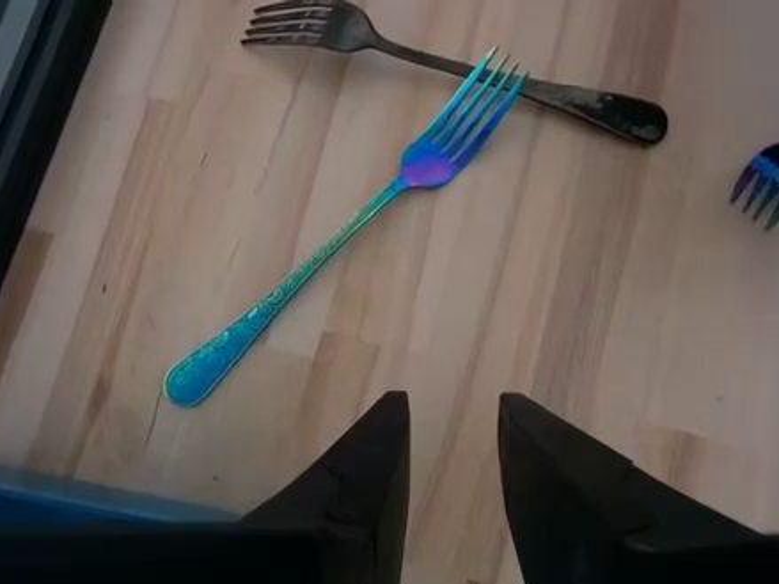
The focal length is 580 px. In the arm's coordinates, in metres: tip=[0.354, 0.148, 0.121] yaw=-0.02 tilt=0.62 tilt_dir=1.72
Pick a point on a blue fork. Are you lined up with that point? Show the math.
Blue fork: at (428, 167)
Where the gripper would land if lowered vertically: (479, 455)
Gap right in the picture ~ -0.018 m
Gap up in the picture ~ 0.124 m
Picture right, in the arm's axes = (cos(yaw), sin(yaw)) = (cos(-0.02), sin(-0.02)) = (1.000, -0.020)
Picture up, in the arm's axes = (-sin(yaw), cos(yaw)) = (0.020, 1.000)
Move = gap right * picture right + gap up * picture up = -0.018 * (1.000, -0.020) + 0.124 * (0.020, 1.000) = (-0.016, 0.124) m
New position = tip + move = (0.354, 0.148) + (-0.016, 0.124) = (0.338, 0.272) m
Distance to move = sqrt((-0.016)**2 + 0.124**2) = 0.125 m
Lined up (within 0.02 m)? 0.125 >= 0.02, so no
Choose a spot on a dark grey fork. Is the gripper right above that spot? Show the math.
Dark grey fork: at (448, 70)
Where the gripper would land if lowered vertically: (479, 455)
Gap right in the picture ~ -0.009 m
Gap up in the picture ~ 0.173 m
Picture right, in the arm's axes = (cos(yaw), sin(yaw)) = (cos(-0.02), sin(-0.02)) = (1.000, -0.020)
Picture up, in the arm's axes = (-sin(yaw), cos(yaw)) = (0.020, 1.000)
Move = gap right * picture right + gap up * picture up = -0.009 * (1.000, -0.020) + 0.173 * (0.020, 1.000) = (-0.006, 0.173) m
New position = tip + move = (0.354, 0.148) + (-0.006, 0.173) = (0.348, 0.321) m
Distance to move = sqrt((-0.006)**2 + 0.173**2) = 0.173 m
Lined up (within 0.02 m)? 0.173 >= 0.02, so no
